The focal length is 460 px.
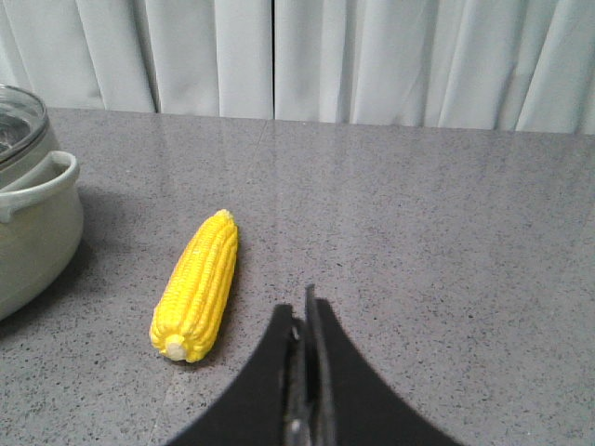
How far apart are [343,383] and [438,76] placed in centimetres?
69.3

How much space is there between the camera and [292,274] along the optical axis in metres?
0.440

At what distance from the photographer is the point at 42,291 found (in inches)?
15.42

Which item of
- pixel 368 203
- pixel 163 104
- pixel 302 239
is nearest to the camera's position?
pixel 302 239

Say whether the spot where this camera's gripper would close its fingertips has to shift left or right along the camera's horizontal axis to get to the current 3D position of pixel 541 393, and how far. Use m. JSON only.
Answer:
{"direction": "right", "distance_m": 0.177}

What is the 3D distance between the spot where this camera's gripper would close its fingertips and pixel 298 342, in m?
0.023

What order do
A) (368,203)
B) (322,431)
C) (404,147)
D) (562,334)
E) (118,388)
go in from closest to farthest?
(322,431)
(118,388)
(562,334)
(368,203)
(404,147)

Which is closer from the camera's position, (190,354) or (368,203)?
(190,354)

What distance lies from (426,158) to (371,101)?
0.455 ft

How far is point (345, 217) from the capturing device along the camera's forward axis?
521mm

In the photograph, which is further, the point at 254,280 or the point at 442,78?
the point at 442,78

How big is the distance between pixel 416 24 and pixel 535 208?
303 mm

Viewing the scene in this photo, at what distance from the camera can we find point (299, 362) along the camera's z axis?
91 millimetres

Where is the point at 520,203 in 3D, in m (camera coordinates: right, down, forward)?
(0.270, -0.010, 0.551)

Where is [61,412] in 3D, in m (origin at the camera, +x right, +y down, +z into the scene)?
(-0.160, 0.138, 0.318)

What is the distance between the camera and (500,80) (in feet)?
2.251

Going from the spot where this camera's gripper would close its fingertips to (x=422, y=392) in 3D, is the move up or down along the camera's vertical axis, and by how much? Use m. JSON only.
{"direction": "down", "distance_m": 0.099}

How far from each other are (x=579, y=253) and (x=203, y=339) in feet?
1.276

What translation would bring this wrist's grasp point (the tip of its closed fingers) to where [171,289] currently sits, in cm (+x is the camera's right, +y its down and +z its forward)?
(-9.8, 2.8, 23.8)

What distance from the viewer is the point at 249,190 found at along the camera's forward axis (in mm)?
568

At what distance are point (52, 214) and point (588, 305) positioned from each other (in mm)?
467

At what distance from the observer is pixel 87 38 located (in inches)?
27.51

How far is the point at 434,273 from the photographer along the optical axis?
0.444m

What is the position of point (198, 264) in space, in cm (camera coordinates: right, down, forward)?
(-7.9, 4.3, 37.7)

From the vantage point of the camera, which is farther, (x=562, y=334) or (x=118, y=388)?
(x=562, y=334)

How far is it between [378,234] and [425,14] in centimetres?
34.7

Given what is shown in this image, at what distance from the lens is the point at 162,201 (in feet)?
1.785
